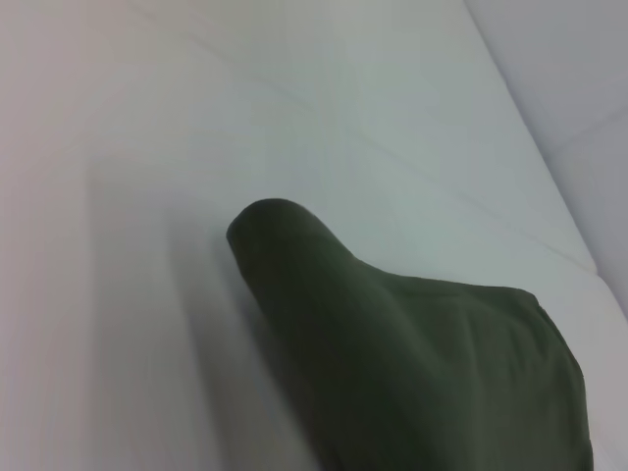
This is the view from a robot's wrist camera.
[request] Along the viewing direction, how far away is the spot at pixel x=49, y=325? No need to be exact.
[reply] 0.18 meters
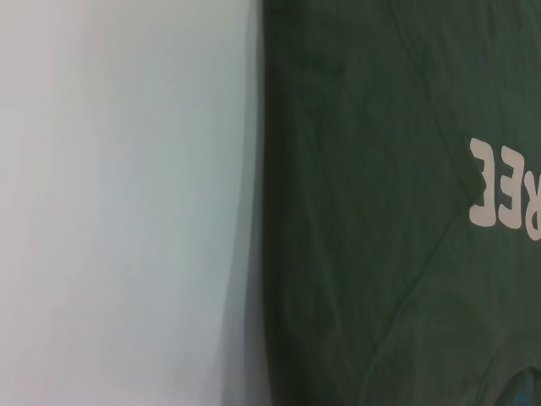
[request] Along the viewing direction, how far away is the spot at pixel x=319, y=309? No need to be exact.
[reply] 0.21 meters
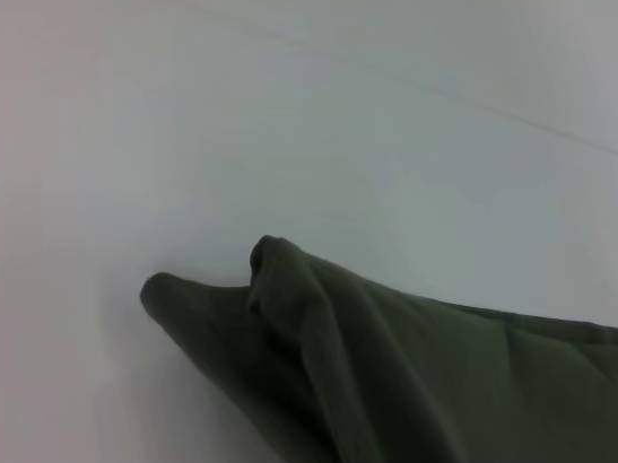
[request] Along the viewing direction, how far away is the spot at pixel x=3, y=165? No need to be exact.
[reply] 0.25 meters
